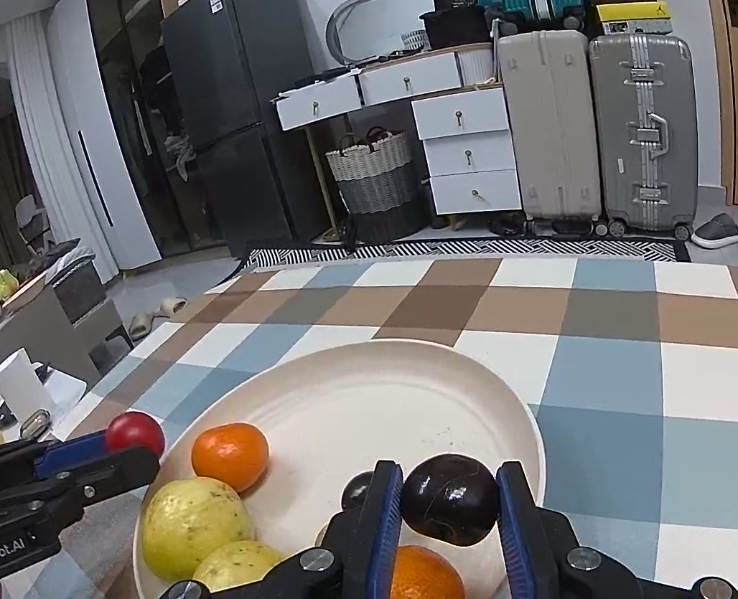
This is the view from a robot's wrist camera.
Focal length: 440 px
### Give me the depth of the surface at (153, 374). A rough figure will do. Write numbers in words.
thirty-eight centimetres

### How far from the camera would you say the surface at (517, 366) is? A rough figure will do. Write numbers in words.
twenty-four centimetres

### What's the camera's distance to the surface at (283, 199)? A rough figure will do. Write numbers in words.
one hundred ninety-three centimetres

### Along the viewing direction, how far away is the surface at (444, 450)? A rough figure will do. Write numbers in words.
twenty centimetres

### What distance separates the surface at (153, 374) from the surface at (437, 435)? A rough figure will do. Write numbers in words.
thirty centimetres

